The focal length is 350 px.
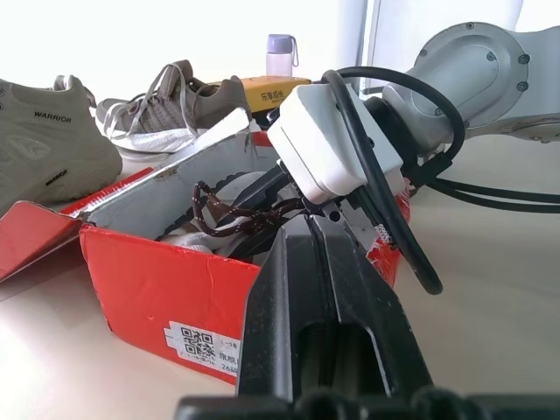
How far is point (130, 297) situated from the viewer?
17.3 centimetres

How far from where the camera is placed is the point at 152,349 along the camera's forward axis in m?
0.186

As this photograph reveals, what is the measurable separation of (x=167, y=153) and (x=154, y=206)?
25.8 centimetres

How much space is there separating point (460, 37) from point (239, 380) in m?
0.216

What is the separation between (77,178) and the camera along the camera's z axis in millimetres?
325

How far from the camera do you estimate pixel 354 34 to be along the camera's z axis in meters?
1.075

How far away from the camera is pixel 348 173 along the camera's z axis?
0.441ft

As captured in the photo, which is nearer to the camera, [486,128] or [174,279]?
[174,279]

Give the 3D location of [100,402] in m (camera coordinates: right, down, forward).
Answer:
(-0.084, 0.092, 0.162)

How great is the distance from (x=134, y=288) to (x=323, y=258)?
0.422 feet

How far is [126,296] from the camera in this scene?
0.174 metres

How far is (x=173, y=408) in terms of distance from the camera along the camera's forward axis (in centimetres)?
16.2

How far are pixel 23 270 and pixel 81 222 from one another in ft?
0.398

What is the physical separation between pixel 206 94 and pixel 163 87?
5.7 cm

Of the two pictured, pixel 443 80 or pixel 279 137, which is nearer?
pixel 279 137

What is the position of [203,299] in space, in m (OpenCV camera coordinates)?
(-0.033, 0.040, 0.155)

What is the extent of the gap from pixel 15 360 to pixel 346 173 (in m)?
0.196

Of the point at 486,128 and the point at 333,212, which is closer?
the point at 333,212

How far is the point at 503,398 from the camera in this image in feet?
0.155

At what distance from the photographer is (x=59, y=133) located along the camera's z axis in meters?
0.315

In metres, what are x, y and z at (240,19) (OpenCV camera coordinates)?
(-0.088, -0.464, 0.825)
